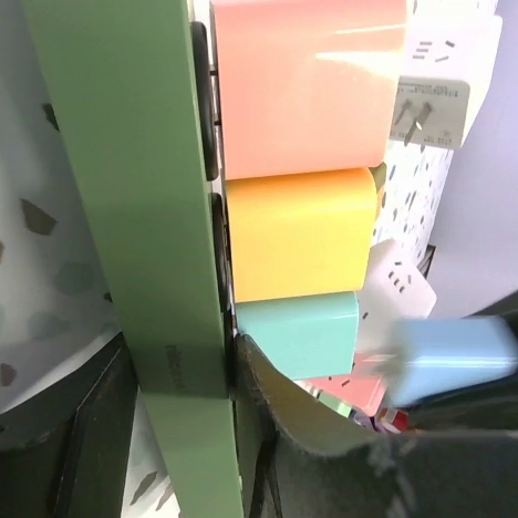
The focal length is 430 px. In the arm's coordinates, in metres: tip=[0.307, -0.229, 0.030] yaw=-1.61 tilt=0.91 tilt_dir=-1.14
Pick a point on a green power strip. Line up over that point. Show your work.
Green power strip: at (115, 55)
Where the gripper would land: (129, 310)
Offset right in the image ≈ -0.029 m
Offset up in the image ≈ 0.088 m
Image right, in the arm's axes = (cos(yaw), sin(yaw)) = (cos(-1.61), sin(-1.61)) = (-0.039, -0.999)
Image up, in the arm's axes = (-sin(yaw), cos(yaw)) = (0.999, -0.039)
Move = offset right * image right + offset up * image up = -0.029 * (-0.039, -0.999) + 0.088 * (0.999, -0.039) = (0.089, 0.026) m
Target = tip + move = (0.307, -0.229) + (0.089, 0.026) = (0.396, -0.203) m
Distance to move = sqrt(0.089^2 + 0.026^2) = 0.093 m
Lined up before the move (within 0.02 m)? 0.093 >= 0.02, so no
